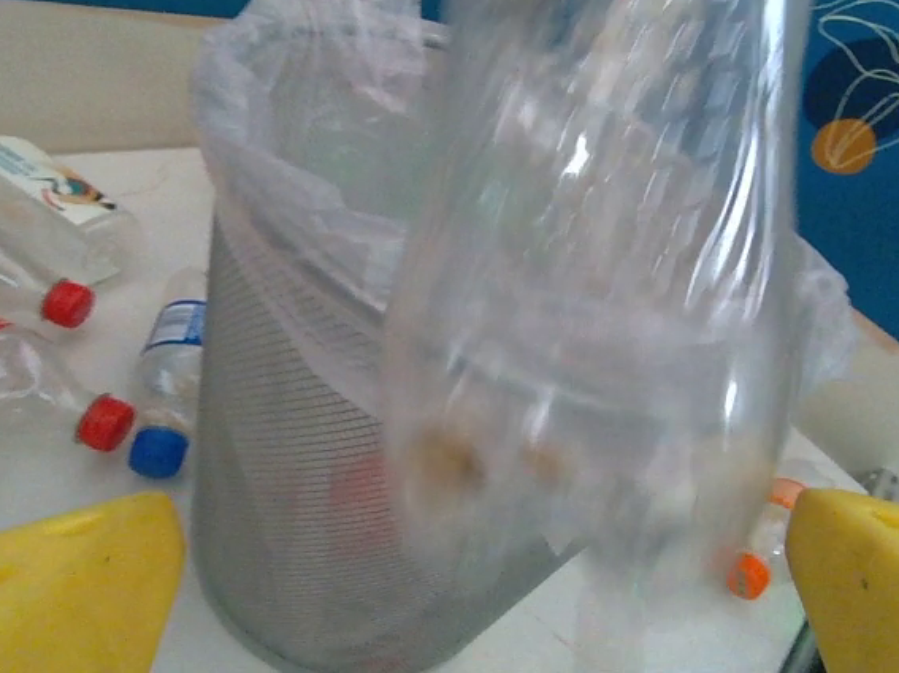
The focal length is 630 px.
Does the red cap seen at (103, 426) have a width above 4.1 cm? Nope.
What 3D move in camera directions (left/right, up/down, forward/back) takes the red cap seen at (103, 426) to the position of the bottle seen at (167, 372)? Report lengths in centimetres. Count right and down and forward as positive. (1.8, -2.6, 3.8)
